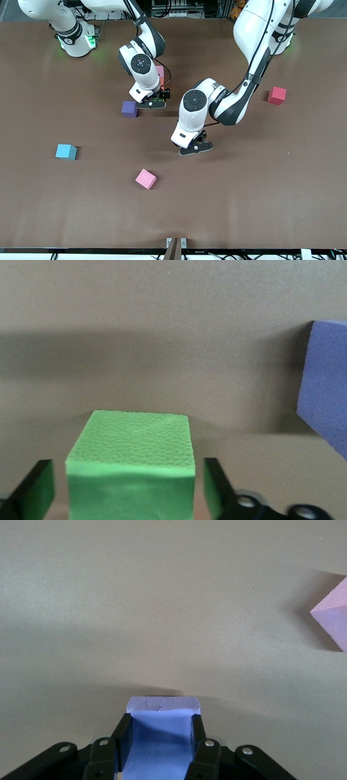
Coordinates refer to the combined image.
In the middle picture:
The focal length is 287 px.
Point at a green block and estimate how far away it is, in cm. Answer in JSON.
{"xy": [130, 466], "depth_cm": 12.5}
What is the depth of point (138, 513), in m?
0.129
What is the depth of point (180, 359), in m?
0.176
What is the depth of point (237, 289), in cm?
16.5
